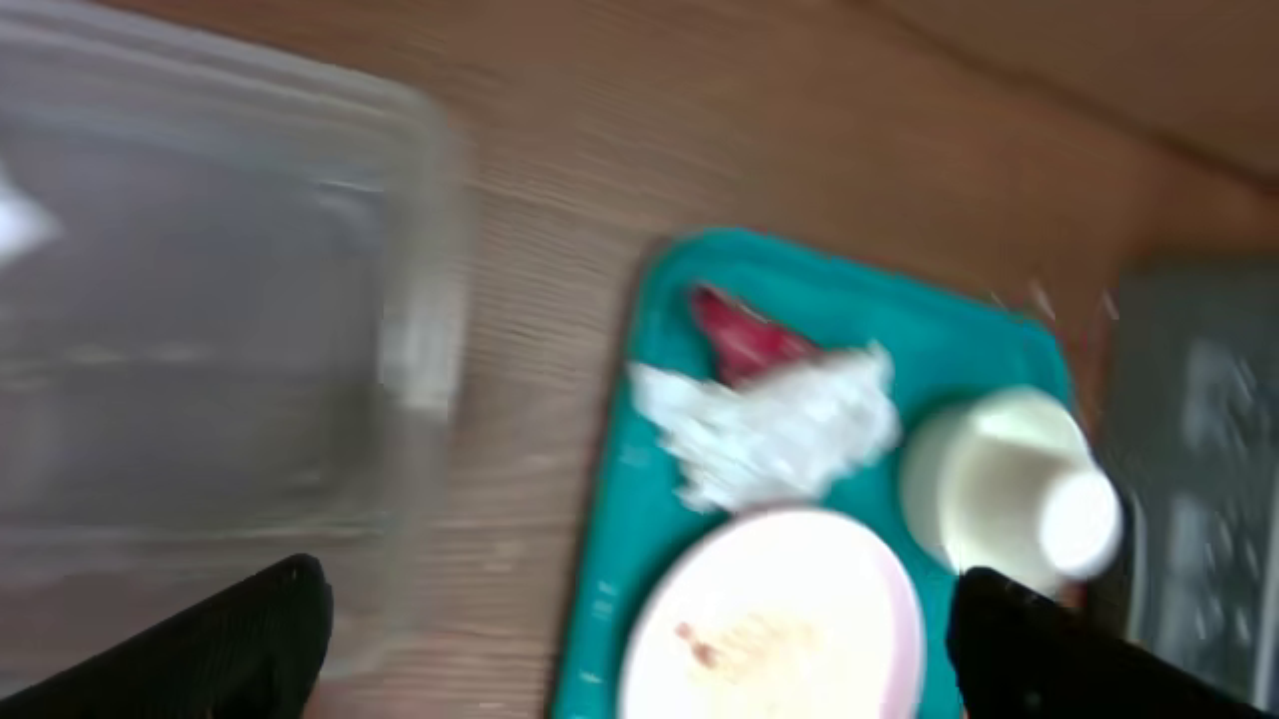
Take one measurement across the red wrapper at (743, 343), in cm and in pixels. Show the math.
True size ≈ 4.0 cm
Edges: (722, 382), (760, 314)
Size in pixels = √((760 − 722)² + (382 − 314)²) = 78 px
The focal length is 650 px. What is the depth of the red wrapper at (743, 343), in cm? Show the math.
Distance from the camera = focal length × true size / size in pixels = 650 × 4.0 / 78 = 33.3 cm
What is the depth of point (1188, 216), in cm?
48.9
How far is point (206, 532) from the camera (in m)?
0.274
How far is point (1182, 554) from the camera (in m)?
0.408
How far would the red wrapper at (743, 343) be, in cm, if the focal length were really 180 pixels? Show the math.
Distance from the camera = focal length × true size / size in pixels = 180 × 4.0 / 78 = 9.2 cm
